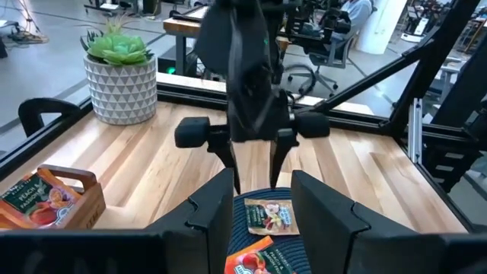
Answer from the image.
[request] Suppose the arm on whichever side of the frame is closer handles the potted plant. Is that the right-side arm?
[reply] no
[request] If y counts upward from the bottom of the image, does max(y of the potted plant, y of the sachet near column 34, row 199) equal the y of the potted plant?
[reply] yes
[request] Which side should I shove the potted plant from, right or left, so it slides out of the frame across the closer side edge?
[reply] right
